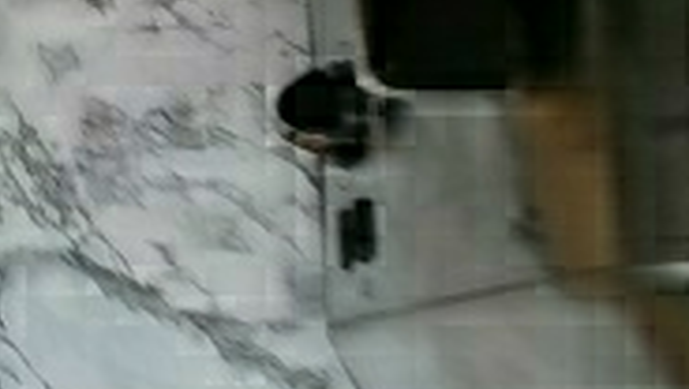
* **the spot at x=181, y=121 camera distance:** 342 millimeters.
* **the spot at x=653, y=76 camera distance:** 192 millimeters.
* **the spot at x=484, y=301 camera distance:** 227 millimeters.
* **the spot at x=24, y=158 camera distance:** 327 millimeters.
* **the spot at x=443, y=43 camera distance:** 198 millimeters.
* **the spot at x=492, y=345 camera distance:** 230 millimeters.
